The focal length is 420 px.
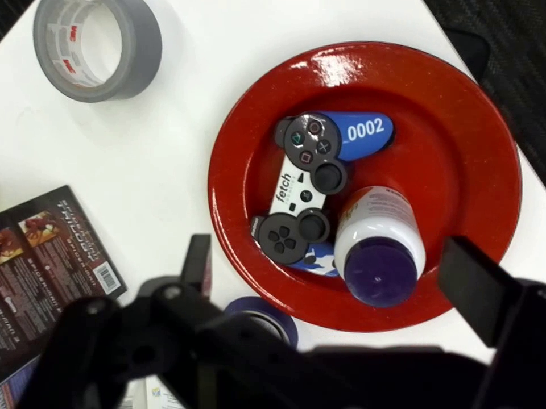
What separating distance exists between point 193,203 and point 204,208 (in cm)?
1.3

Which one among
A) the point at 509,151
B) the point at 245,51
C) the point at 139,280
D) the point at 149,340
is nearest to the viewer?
the point at 149,340

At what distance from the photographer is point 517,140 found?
1.094m

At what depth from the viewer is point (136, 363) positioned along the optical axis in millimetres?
109

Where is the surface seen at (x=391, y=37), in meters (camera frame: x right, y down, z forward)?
(0.097, -0.138, 0.349)

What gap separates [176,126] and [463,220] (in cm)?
27.8

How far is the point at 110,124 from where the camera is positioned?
0.421m

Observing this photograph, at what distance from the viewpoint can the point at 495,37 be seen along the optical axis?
40.71 inches

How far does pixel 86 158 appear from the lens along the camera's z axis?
0.438 meters

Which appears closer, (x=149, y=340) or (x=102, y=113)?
(x=149, y=340)

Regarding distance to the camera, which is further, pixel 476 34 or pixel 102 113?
pixel 476 34

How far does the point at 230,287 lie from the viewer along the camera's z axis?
44.4cm

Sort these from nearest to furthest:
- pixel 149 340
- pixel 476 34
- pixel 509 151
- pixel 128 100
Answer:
1. pixel 149 340
2. pixel 509 151
3. pixel 128 100
4. pixel 476 34

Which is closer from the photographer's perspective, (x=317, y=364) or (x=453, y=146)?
(x=317, y=364)

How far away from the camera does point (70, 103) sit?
16.69 inches

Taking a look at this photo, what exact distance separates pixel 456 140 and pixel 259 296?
242 mm

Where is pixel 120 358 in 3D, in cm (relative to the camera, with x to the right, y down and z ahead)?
(-4.0, 4.0, 10.7)

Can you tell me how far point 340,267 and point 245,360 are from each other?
0.238 metres

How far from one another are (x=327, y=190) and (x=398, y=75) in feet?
0.355

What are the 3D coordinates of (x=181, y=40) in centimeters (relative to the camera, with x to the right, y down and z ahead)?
(-8.5, -15.2, 38.1)

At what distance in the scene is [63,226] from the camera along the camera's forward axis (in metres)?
0.433

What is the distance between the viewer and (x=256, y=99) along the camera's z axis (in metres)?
0.362

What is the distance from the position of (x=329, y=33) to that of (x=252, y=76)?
76 mm
